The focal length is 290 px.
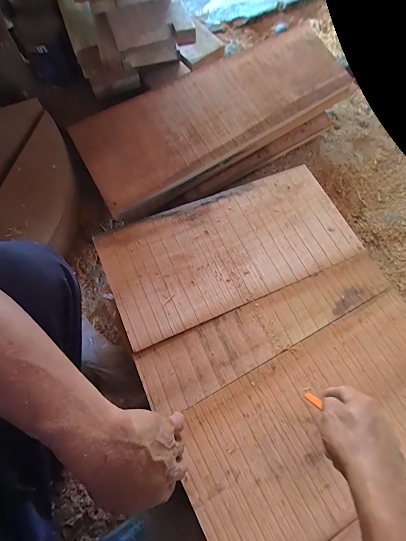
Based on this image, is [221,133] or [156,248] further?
[221,133]

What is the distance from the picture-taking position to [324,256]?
2.007 ft

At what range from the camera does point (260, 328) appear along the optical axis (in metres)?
0.544

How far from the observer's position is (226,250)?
0.601m

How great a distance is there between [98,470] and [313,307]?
455 millimetres

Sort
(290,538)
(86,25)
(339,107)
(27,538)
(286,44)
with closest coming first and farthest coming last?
(27,538)
(290,538)
(86,25)
(286,44)
(339,107)

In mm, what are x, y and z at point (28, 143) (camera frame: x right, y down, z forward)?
(-387, -281, 652)

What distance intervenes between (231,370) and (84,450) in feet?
1.053

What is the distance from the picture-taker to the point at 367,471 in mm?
257

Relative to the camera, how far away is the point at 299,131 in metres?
0.802

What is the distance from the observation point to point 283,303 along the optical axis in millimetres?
565

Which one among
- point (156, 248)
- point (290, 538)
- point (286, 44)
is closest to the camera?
point (290, 538)

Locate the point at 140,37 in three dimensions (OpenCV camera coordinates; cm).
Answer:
(-13.9, -51.8, 65.2)

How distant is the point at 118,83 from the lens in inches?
28.38

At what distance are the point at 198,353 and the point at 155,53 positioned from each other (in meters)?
0.669

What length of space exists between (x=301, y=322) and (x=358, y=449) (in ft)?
0.961

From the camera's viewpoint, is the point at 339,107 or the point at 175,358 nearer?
the point at 175,358

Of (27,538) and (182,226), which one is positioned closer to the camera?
(27,538)

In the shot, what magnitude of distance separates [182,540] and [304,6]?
59.97 inches

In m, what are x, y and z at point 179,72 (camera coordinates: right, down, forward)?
(-0.066, -0.560, 0.829)

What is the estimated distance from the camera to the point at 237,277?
579 millimetres

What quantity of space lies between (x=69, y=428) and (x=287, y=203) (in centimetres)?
59.0

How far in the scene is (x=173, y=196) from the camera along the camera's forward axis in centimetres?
69.9
